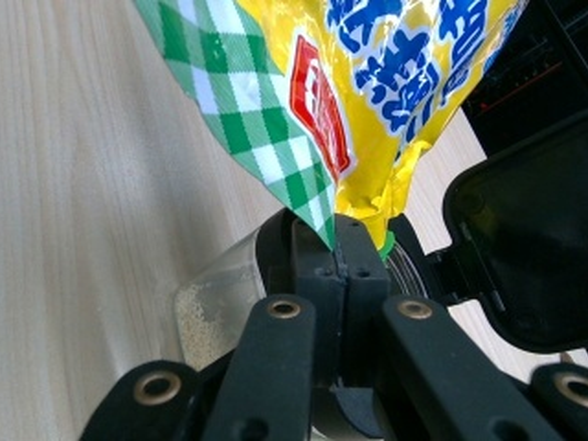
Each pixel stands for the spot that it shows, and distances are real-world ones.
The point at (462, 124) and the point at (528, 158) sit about 0.44 m from each other.
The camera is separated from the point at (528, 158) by 0.15 m.
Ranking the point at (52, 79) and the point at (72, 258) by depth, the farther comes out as the point at (52, 79).
